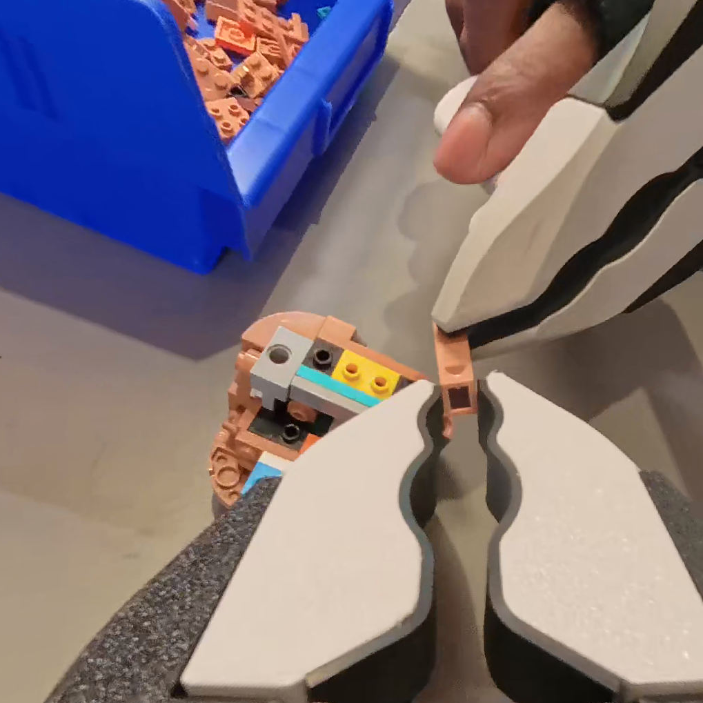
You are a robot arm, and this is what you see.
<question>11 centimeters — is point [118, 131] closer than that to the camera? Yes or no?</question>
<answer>no</answer>
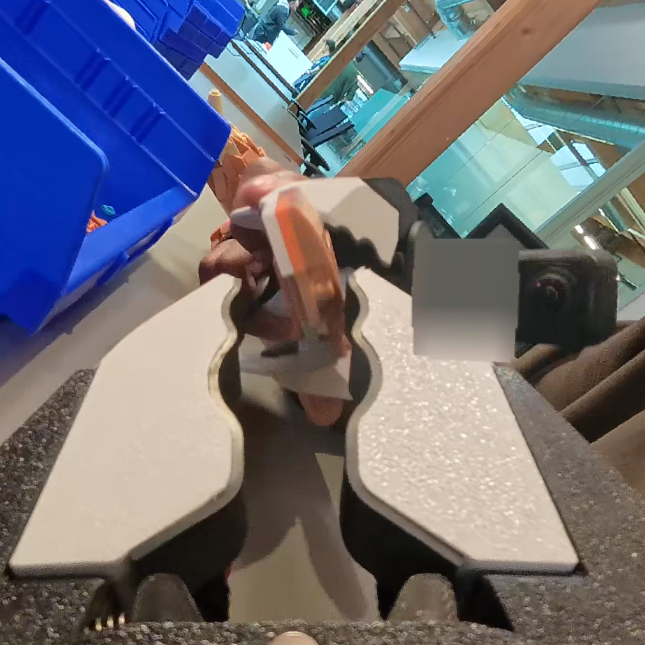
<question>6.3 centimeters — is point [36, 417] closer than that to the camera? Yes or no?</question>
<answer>no</answer>
